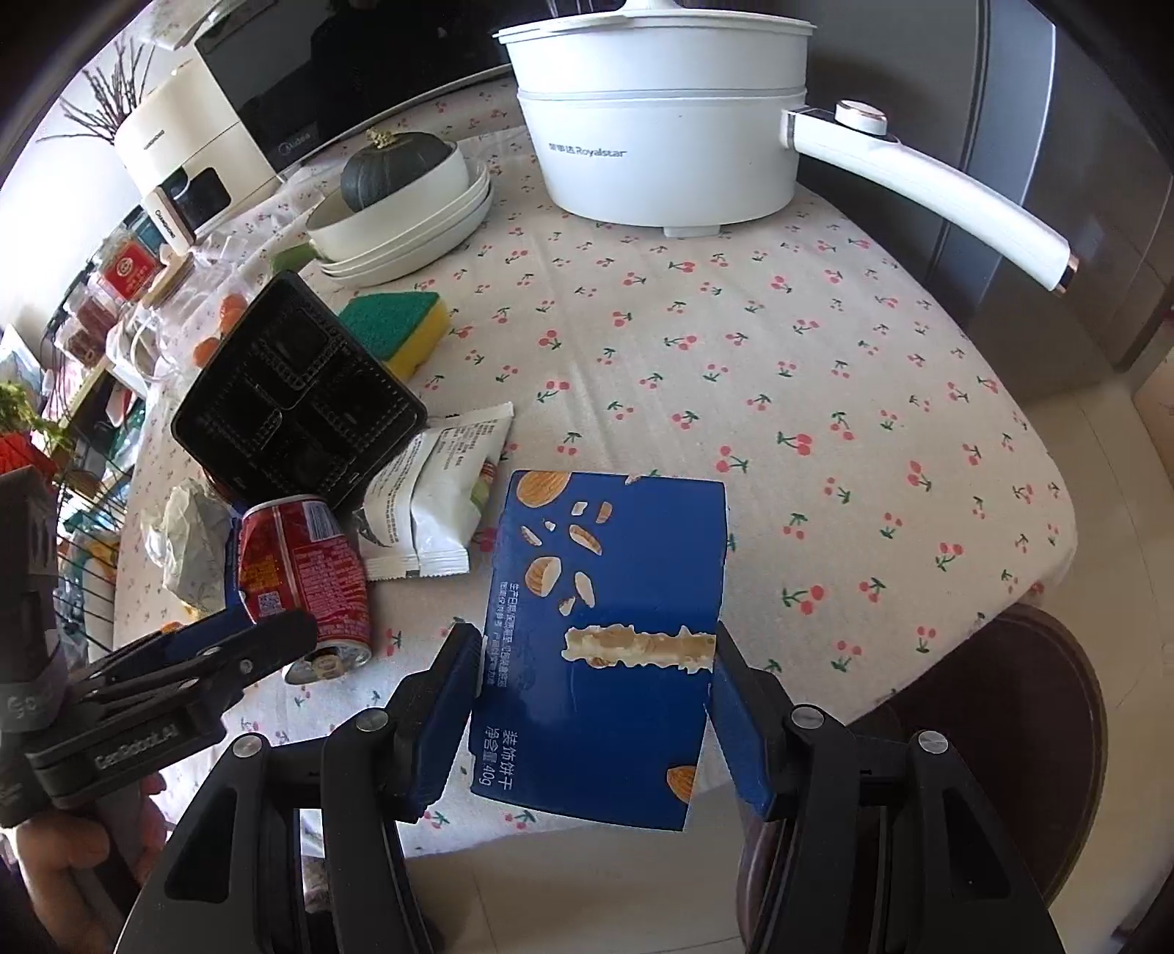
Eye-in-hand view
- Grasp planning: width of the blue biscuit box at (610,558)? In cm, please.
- 5.7 centimeters.
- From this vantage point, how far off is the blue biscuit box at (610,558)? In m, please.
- 0.108 meters.
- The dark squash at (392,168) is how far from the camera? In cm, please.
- 25.4 centimeters.
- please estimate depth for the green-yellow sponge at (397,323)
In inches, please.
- 9.6 inches.
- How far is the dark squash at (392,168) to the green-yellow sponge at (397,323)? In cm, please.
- 16.1 centimeters.
